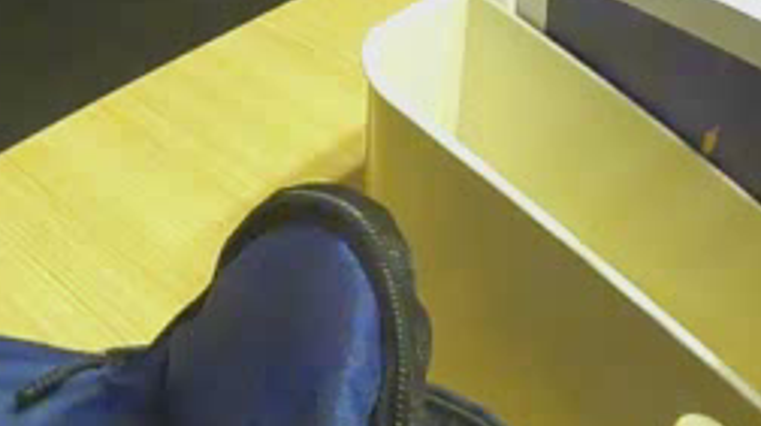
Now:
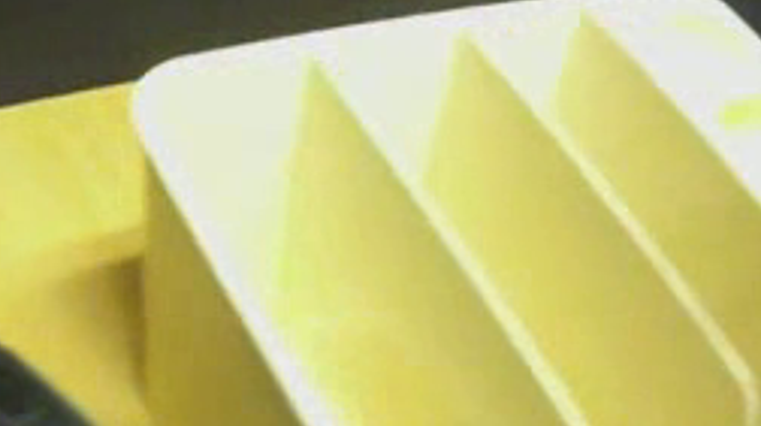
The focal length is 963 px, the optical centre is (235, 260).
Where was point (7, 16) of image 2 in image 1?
[83, 26]
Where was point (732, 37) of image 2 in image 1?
out of view
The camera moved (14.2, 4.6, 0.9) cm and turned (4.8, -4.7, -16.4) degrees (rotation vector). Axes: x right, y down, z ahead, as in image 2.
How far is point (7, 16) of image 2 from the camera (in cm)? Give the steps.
Match in image 1: (83, 26)
Lens distortion: too large to triangulate
Estimated depth ≈ 58.2 cm
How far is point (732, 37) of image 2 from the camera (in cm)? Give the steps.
Match in image 1: out of view, so can't triangulate
Estimated depth ≈ 49.2 cm
